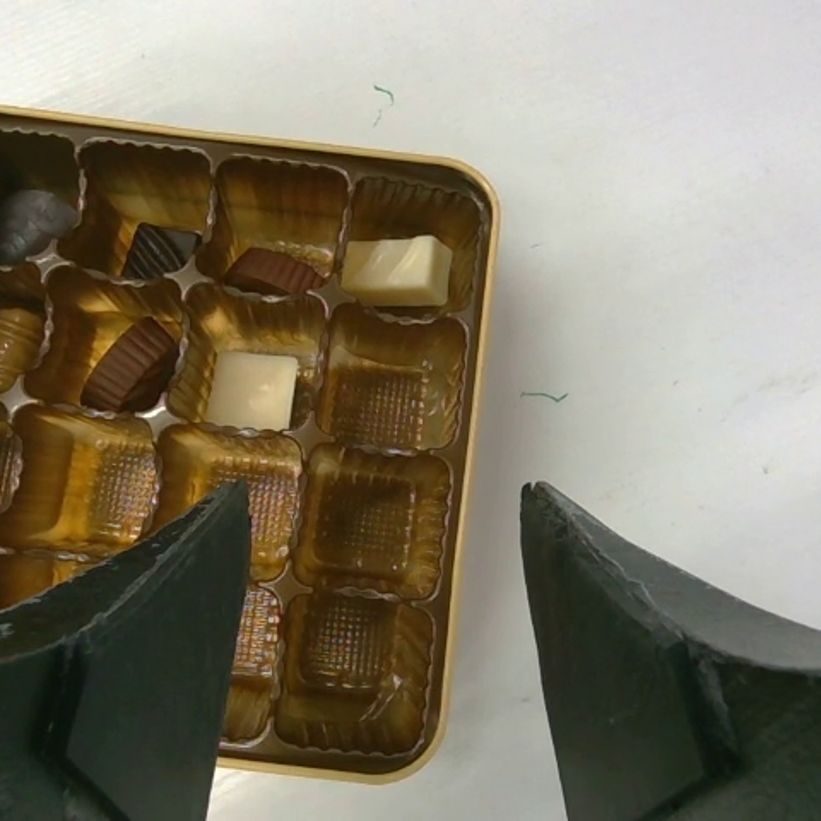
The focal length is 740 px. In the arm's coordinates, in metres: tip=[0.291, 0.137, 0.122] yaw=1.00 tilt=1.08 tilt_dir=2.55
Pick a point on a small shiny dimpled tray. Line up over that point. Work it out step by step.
Small shiny dimpled tray: pixel (180, 317)
Going straight down, the gripper lands at: (376, 522)
Error right in the image ≈ -0.065 m
Error up in the image ≈ 0.064 m
Image right, in the arm's axes = (cos(yaw), sin(yaw)) = (cos(1.00), sin(1.00)) = (0.540, 0.841)
Image up, in the arm's axes = (-sin(yaw), cos(yaw)) = (-0.841, 0.540)
Move = error right × image right + error up × image up = -0.065 × (0.540, 0.841) + 0.064 × (-0.841, 0.540) = (-0.089, -0.020) m
Goal = tip + move = (0.291, 0.137) + (-0.089, -0.020) = (0.202, 0.117) m
Distance to move = √((-0.089)² + (-0.020)²) = 0.091 m
Lined up to begin with (within 0.02 m)? 0.091 ≥ 0.02, so no
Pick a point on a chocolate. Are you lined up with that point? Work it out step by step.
Chocolate: pixel (130, 375)
Going straight down, the gripper lands at: (376, 522)
Error right in the image ≈ -0.080 m
Error up in the image ≈ 0.045 m
Image right, in the arm's axes = (cos(yaw), sin(yaw)) = (cos(1.00), sin(1.00)) = (0.540, 0.841)
Image up, in the arm's axes = (-sin(yaw), cos(yaw)) = (-0.841, 0.540)
Move = error right × image right + error up × image up = -0.080 × (0.540, 0.841) + 0.045 × (-0.841, 0.540) = (-0.081, -0.043) m
Goal = tip + move = (0.291, 0.137) + (-0.081, -0.043) = (0.210, 0.094) m
Distance to move = √((-0.081)² + (-0.043)²) = 0.092 m
Lined up (within 0.02 m)? 0.092 ≥ 0.02, so no
